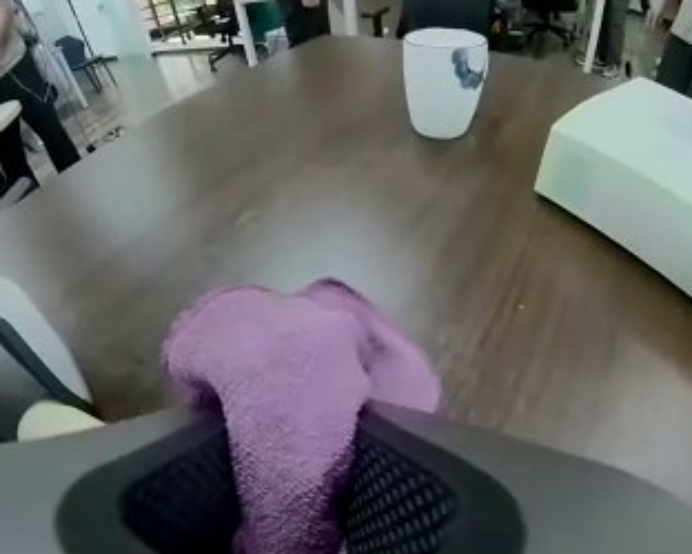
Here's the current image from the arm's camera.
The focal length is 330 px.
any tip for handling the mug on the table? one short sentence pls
Grip it gently around its sides and keep it upright in case there's liquid inside.
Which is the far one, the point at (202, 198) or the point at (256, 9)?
the point at (256, 9)
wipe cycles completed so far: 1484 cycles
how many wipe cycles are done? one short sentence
1484 wipe cycles have been completed so far.
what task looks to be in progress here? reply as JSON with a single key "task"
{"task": "wiping the table with a cloth"}
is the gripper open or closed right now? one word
Closed
